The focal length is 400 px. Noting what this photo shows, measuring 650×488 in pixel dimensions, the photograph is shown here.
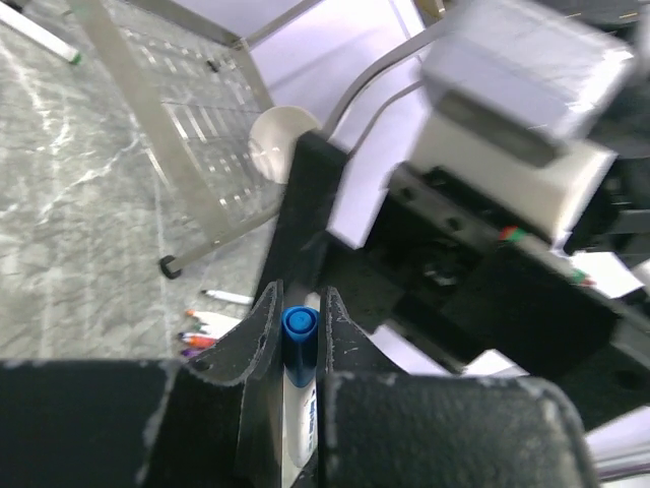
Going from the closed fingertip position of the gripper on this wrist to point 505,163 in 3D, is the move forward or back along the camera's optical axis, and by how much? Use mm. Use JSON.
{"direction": "back", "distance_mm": 19}

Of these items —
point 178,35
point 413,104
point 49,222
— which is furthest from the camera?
point 413,104

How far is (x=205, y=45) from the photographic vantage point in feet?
2.145

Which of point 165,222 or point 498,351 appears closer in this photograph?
point 498,351

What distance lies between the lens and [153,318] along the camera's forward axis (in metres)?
0.341

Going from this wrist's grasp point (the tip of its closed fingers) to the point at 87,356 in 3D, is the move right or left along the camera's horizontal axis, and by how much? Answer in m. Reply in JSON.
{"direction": "left", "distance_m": 0.158}

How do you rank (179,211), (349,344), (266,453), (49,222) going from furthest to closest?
(179,211)
(49,222)
(349,344)
(266,453)

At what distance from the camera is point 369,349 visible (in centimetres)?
8.7

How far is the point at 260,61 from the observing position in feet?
2.779

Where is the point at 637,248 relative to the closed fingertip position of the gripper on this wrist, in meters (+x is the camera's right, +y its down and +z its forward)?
(0.165, -0.017, 0.050)

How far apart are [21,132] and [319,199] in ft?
0.939

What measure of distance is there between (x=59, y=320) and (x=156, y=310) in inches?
3.46

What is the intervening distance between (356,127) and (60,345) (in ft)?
2.145

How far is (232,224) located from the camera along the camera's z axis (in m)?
0.366

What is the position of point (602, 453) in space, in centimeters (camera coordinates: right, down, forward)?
(48.9, 36.3, 68.9)

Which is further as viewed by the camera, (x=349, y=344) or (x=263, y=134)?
(x=263, y=134)

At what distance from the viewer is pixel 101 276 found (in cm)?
31.0

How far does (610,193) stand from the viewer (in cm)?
19.3

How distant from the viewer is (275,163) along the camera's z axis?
0.622m

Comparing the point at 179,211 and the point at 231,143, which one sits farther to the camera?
the point at 231,143

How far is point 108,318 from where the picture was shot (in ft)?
0.985

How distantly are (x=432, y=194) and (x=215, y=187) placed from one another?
1.418 feet

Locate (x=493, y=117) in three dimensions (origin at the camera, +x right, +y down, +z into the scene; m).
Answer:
(0.045, -0.034, 0.104)

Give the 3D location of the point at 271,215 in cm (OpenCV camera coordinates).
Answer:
(-4.5, -2.7, 34.4)

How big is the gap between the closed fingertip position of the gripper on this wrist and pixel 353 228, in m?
0.662

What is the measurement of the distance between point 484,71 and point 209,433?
96mm

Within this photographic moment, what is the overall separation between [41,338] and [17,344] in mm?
14
